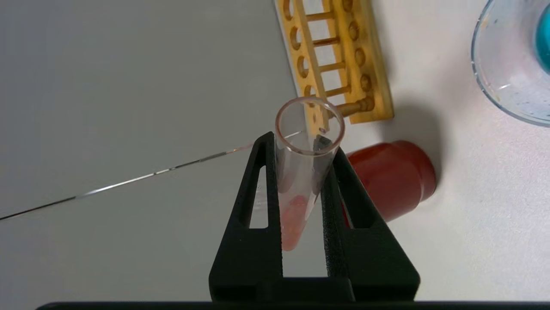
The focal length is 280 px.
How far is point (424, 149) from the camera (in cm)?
27.9
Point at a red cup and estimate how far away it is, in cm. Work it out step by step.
Position in the image: (392, 165)
Edges: (380, 143), (415, 207)
Apparent span = √((415 - 380)² + (207 - 143)²) = 73 px
True span ≈ 7.0 cm
Distance from the camera = focal length · true span / apparent span = 280 · 7.0 / 73 = 26.8 cm
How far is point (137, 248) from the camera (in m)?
0.42
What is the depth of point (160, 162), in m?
0.43
